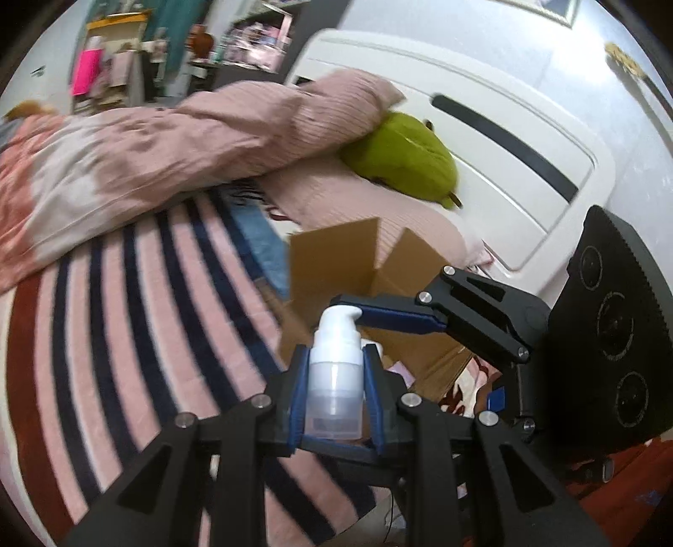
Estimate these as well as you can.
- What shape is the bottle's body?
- Roughly cylindrical
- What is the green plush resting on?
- A pink pillow
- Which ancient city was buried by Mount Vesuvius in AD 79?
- Pompeii
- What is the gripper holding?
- The gripper is holding a small bottle with a white pump top.
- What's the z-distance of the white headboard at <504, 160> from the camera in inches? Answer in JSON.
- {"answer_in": 21.4}
